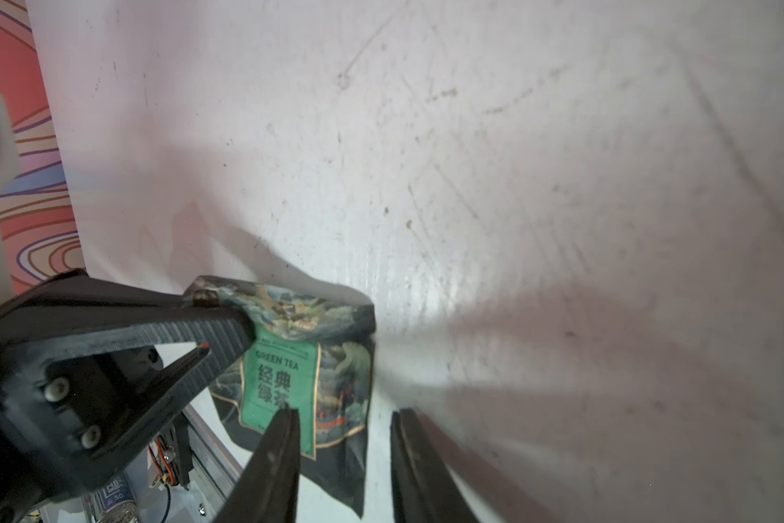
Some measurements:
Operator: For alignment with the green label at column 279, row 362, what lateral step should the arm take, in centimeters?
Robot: left 2.8
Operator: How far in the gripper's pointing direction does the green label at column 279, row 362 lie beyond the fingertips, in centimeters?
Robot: 2.8
